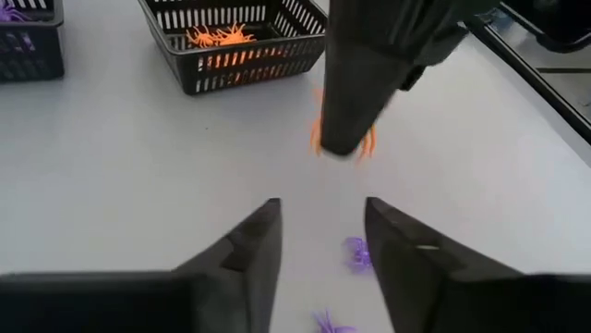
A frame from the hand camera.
Question: Find the real distance, not the image one, between the point at 90,195 and the point at 130,216. Give it in centimetres. Leave out the unit.
Answer: 2.9

Question: What's the depth to the point at 130,216? Give it in centimetres. Leave out the unit.
Answer: 18.5

Question: whats closer to the camera the point at 462,306 or the point at 80,57
Answer: point at 462,306

